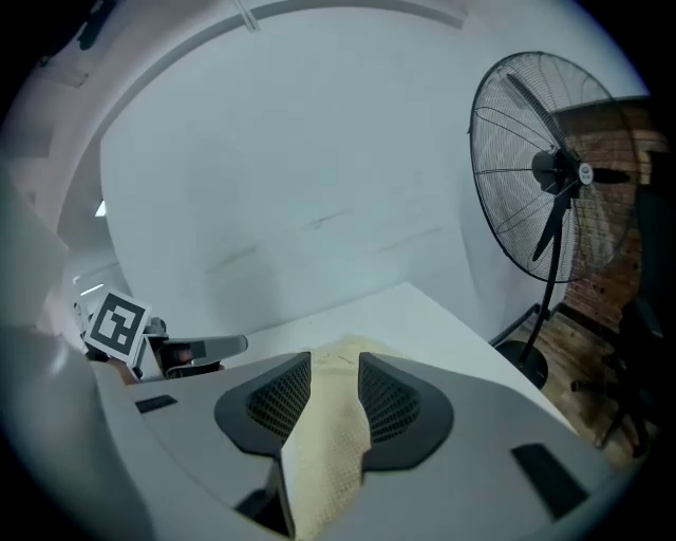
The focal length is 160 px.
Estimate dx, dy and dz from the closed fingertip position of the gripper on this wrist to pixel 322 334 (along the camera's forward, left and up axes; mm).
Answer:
(324, 27, -116)

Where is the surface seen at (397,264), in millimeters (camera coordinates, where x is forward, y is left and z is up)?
(517, -213, 32)

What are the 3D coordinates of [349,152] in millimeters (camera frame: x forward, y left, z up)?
(405, -43, 360)

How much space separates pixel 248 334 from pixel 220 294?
0.618ft

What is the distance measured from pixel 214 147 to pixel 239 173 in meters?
0.139

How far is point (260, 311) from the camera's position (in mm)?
530

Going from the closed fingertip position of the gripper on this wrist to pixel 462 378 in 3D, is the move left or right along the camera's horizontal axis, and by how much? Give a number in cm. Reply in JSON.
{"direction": "right", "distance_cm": 6.9}

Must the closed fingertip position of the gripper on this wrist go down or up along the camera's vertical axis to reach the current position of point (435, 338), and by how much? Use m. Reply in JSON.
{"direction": "down", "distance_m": 0.078}

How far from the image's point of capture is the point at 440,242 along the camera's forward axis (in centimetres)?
50.8

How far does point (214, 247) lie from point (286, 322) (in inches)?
14.09

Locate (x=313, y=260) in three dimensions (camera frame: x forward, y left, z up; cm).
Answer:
(49.2, 6.7, 4.2)

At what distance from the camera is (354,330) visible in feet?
1.320

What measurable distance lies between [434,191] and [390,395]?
0.602m

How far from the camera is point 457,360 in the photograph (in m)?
0.215

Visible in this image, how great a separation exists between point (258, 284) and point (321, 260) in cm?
22.8

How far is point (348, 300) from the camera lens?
0.539 m

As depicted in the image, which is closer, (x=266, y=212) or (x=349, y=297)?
(x=266, y=212)

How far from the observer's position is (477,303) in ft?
2.001

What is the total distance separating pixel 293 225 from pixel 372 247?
254 millimetres

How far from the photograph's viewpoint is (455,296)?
0.581 metres

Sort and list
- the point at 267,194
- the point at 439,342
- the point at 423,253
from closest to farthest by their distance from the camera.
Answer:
1. the point at 439,342
2. the point at 267,194
3. the point at 423,253

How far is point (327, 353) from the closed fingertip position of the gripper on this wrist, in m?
0.252

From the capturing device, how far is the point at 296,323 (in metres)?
0.524

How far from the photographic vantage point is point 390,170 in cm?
42.8

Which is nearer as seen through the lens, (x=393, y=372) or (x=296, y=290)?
(x=393, y=372)

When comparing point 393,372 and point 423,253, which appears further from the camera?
point 423,253

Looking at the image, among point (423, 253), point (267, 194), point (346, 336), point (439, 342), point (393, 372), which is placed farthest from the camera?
point (423, 253)
